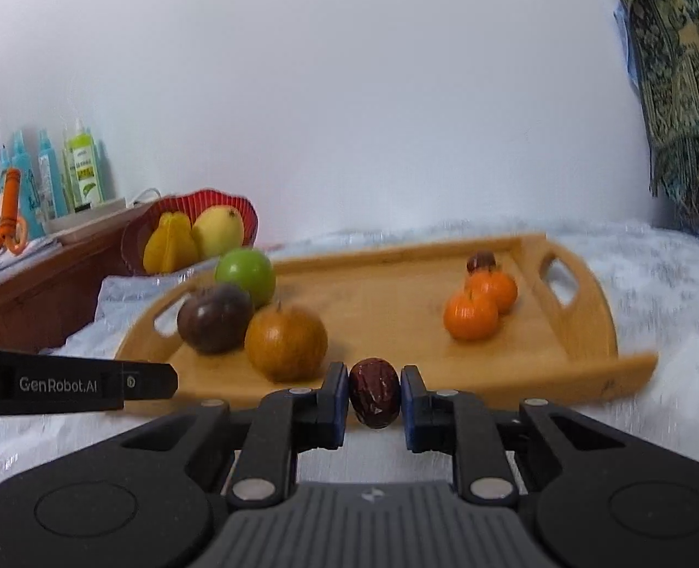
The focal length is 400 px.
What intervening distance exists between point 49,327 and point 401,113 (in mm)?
653

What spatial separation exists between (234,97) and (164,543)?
0.797 meters

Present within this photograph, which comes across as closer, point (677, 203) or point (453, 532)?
point (453, 532)

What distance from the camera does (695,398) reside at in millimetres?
168

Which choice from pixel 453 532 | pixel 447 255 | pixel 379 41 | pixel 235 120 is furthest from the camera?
pixel 235 120

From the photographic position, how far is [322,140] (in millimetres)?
709

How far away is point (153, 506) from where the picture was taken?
50 mm

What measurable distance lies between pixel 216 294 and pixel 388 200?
48.1 cm

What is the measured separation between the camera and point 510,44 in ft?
1.905

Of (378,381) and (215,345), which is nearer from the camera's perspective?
(378,381)

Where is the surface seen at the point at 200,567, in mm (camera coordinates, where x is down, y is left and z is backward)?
(36, 20, -40)

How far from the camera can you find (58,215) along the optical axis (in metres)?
0.634

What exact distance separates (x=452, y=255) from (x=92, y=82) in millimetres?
913

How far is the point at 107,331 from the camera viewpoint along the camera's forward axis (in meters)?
0.431

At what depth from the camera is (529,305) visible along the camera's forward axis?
0.295 metres

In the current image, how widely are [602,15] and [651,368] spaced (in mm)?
699

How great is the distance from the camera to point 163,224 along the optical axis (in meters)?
0.479

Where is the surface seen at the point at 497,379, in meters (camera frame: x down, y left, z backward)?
(0.049, -0.074, -0.194)

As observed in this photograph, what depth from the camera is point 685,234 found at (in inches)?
16.96

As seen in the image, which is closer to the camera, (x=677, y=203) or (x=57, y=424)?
(x=57, y=424)

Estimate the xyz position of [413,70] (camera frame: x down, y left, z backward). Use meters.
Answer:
(-0.371, -0.108, -0.633)

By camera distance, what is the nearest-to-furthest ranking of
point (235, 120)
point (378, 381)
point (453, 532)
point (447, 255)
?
point (453, 532)
point (378, 381)
point (447, 255)
point (235, 120)

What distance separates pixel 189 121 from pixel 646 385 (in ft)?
2.761
